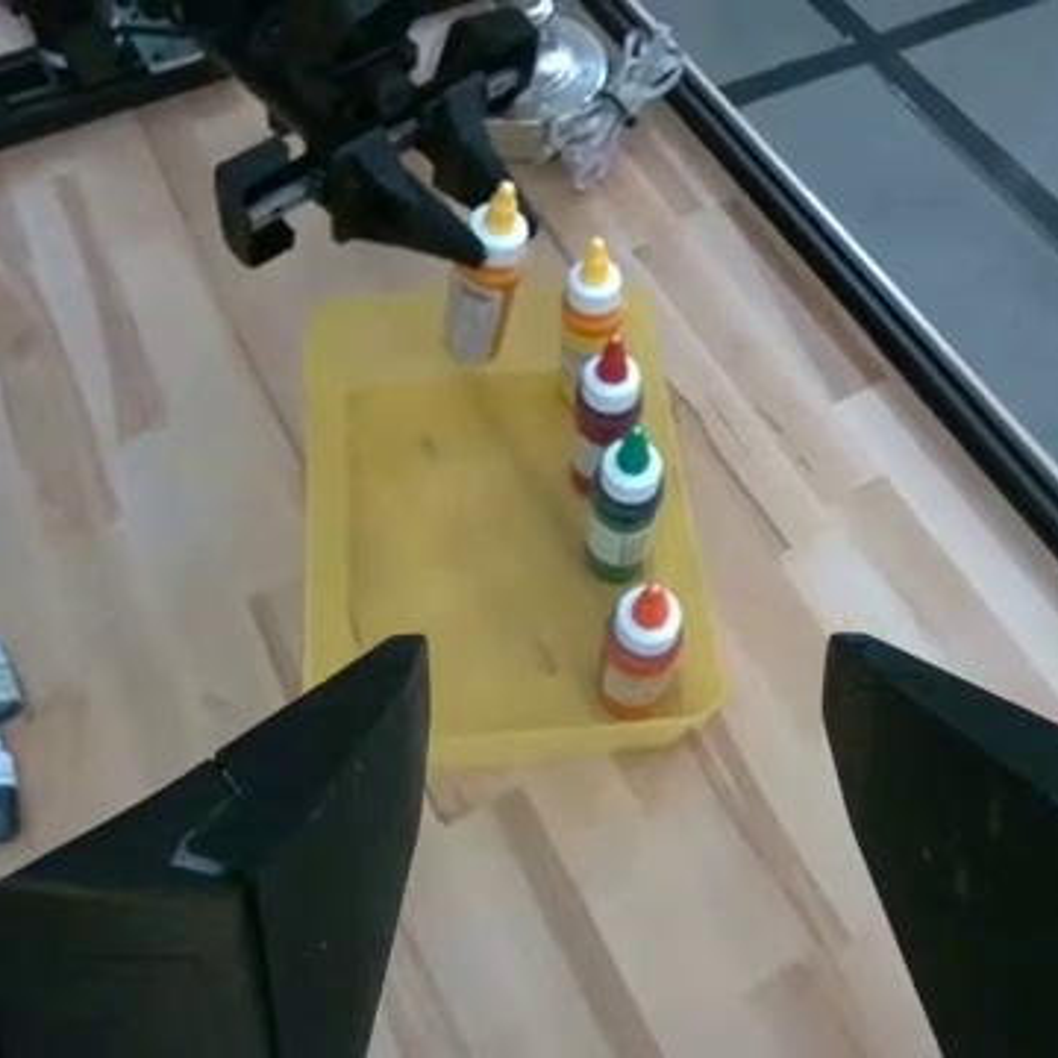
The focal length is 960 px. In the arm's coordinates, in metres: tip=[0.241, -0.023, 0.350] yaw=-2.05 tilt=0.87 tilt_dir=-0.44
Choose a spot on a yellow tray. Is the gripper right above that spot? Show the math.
Yellow tray: pixel (448, 512)
Where the gripper would land: (615, 960)
Offset right in the image ≈ -0.087 m
Offset up in the image ≈ 0.229 m
Image right, in the arm's axes = (cos(yaw), sin(yaw)) = (cos(-2.05), sin(-2.05)) = (-0.461, -0.887)
Image up, in the arm's axes = (-sin(yaw), cos(yaw)) = (0.887, -0.461)
Move = offset right * image right + offset up * image up = -0.087 * (-0.461, -0.887) + 0.229 * (0.887, -0.461) = (0.243, -0.028) m
Goal = tip + move = (0.241, -0.023) + (0.243, -0.028) = (0.484, -0.051) m
Length of the move = sqrt(0.243^2 + (-0.028)^2) = 0.245 m
Lined up (within 0.02 m)? 0.245 >= 0.02, so no
